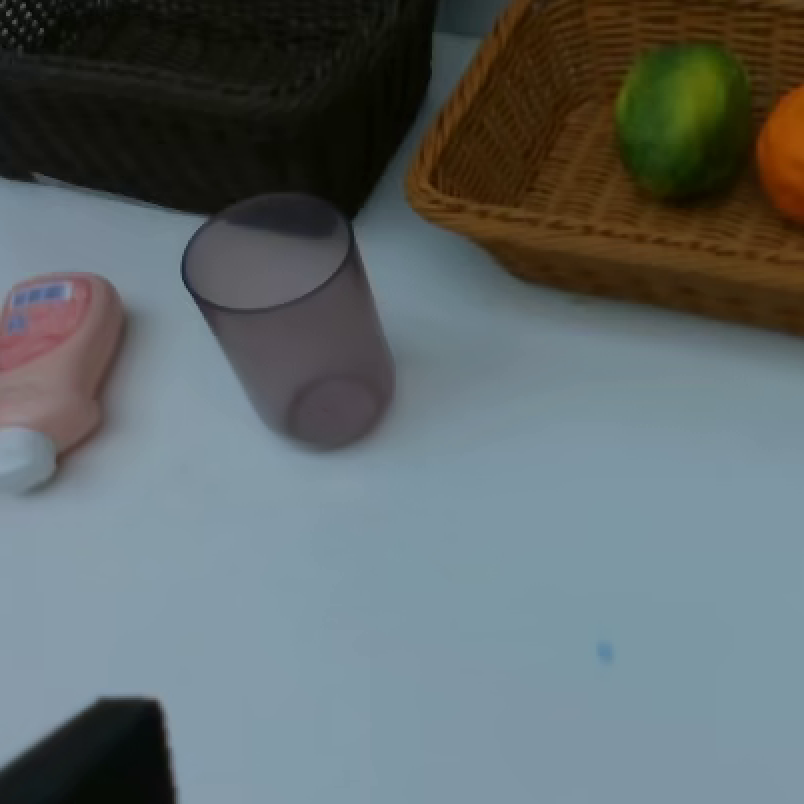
What distance separates the cup at column 293, row 319 from the camera? No need to be exact. Don't use digits. Forty-two centimetres.
To pick up the cup at column 293, row 319, how wide is it across? No need to be exact. Don't use digits. Six centimetres.
